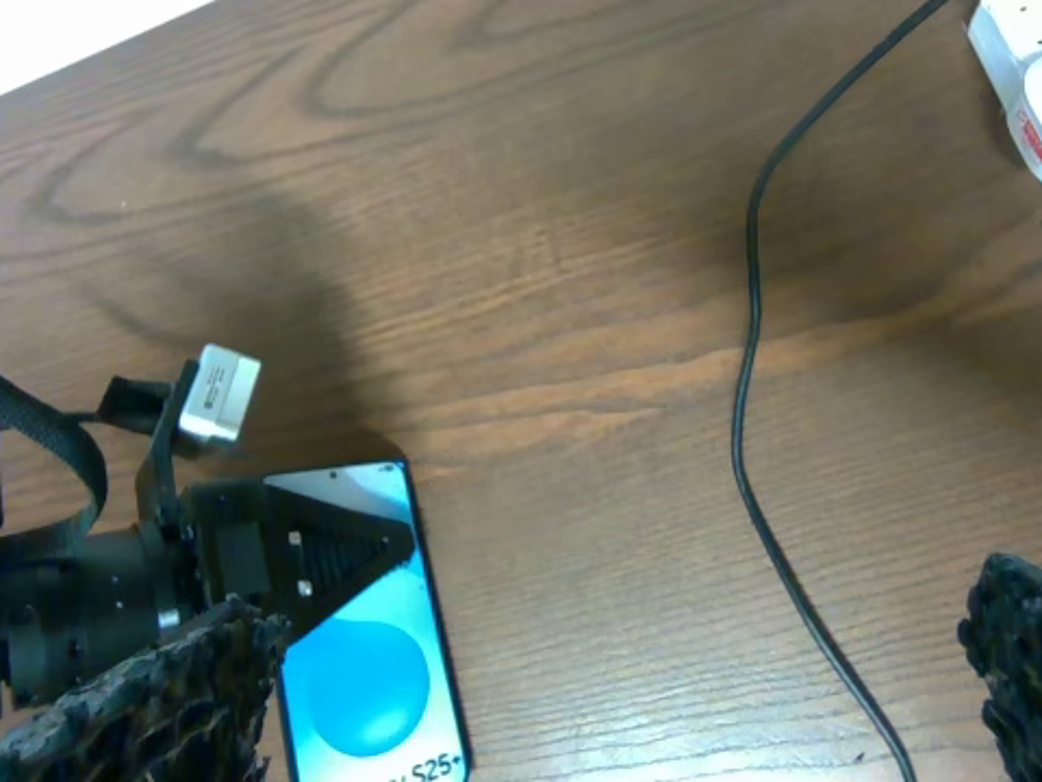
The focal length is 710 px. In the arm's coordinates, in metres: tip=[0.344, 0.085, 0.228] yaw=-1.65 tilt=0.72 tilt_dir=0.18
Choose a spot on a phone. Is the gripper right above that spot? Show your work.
Phone: at (367, 691)
Going straight down, the gripper lands at: (708, 598)
Error right in the image ≈ -0.150 m
Error up in the image ≈ -0.041 m
Image right, in the arm's axes = (cos(yaw), sin(yaw)) = (cos(-1.65), sin(-1.65)) = (-0.079, -0.997)
Image up, in the arm's axes = (-sin(yaw), cos(yaw)) = (0.997, -0.079)
Move = error right × image right + error up × image up = -0.150 × (-0.079, -0.997) + (-0.041) × (0.997, -0.079) = (-0.029, 0.153) m
Goal = tip + move = (0.344, 0.085) + (-0.029, 0.153) = (0.315, 0.238) m
Length of the move = √((-0.029)² + 0.153²) = 0.156 m
Lined up (within 0.02 m)? 0.156 ≥ 0.02, so no
